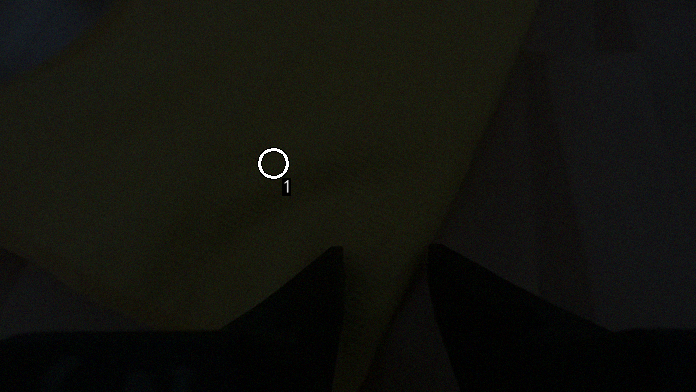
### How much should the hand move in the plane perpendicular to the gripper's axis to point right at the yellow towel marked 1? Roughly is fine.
left: 4 cm, up: 2 cm

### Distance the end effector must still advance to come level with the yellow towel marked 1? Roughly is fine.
3 cm

